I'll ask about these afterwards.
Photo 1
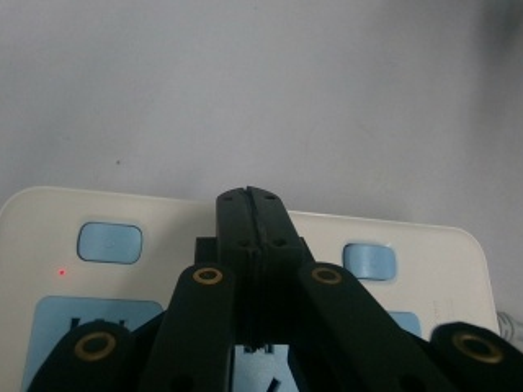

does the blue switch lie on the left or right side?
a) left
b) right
b)
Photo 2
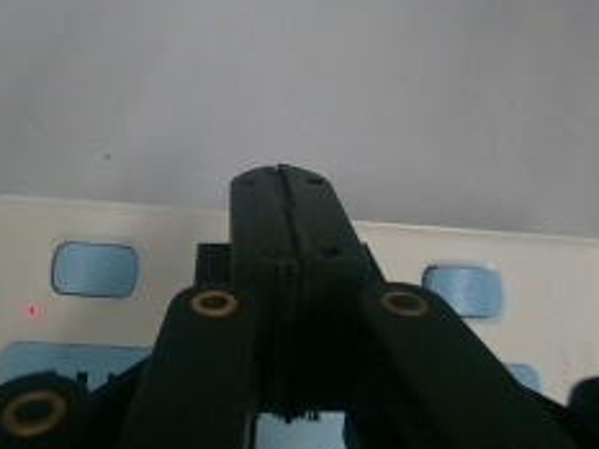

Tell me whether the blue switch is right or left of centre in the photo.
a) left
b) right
a)
